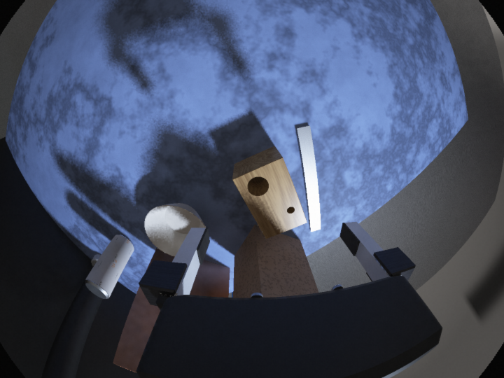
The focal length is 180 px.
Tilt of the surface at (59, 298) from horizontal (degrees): 90 degrees
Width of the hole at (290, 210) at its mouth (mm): 10 mm
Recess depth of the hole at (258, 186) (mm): 35 mm
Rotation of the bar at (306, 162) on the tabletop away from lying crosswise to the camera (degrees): 75 degrees
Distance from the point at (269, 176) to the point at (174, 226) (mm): 196 mm
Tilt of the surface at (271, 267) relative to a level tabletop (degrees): 90 degrees
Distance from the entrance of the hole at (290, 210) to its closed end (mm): 12 mm
